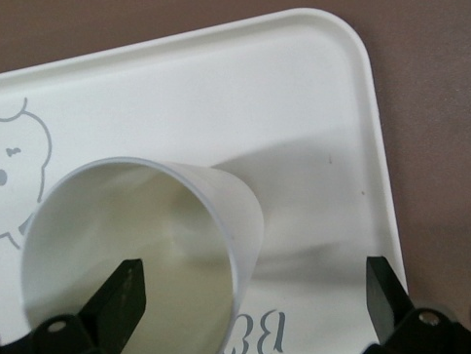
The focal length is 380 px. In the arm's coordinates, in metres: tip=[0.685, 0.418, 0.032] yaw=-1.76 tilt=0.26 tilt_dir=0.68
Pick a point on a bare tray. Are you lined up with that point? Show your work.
Bare tray: pixel (259, 86)
Spot straight below the gripper: (254, 263)
Gap right in the picture ≈ -0.004 m
Gap up in the picture ≈ 0.083 m
Picture right, in the arm's axes = (cos(yaw), sin(yaw)) = (cos(-1.76), sin(-1.76)) = (-0.188, -0.982)
Picture up, in the arm's axes = (-sin(yaw), cos(yaw)) = (0.982, -0.188)
Move = gap right × picture right + gap up × picture up = -0.004 × (-0.188, -0.982) + 0.083 × (0.982, -0.188) = (0.082, -0.012) m
Goal = tip + move = (0.685, 0.418) + (0.082, -0.012) = (0.767, 0.406) m
Length of the move = √(0.082² + (-0.012)²) = 0.083 m
Lined up (within 0.02 m)? 0.083 ≥ 0.02, so no
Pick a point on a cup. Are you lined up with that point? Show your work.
Cup: pixel (142, 242)
Spot straight below the gripper: (254, 263)
Gap right in the picture ≈ -0.057 m
Gap up in the picture ≈ 0.006 m
Picture right, in the arm's axes = (cos(yaw), sin(yaw)) = (cos(-1.76), sin(-1.76)) = (-0.188, -0.982)
Picture up, in the arm's axes = (-sin(yaw), cos(yaw)) = (0.982, -0.188)
Move = gap right × picture right + gap up × picture up = -0.057 × (-0.188, -0.982) + 0.006 × (0.982, -0.188) = (0.017, 0.055) m
Goal = tip + move = (0.685, 0.418) + (0.017, 0.055) = (0.702, 0.473) m
Length of the move = √(0.017² + 0.055²) = 0.058 m
Lined up (within 0.02 m)? 0.058 ≥ 0.02, so no
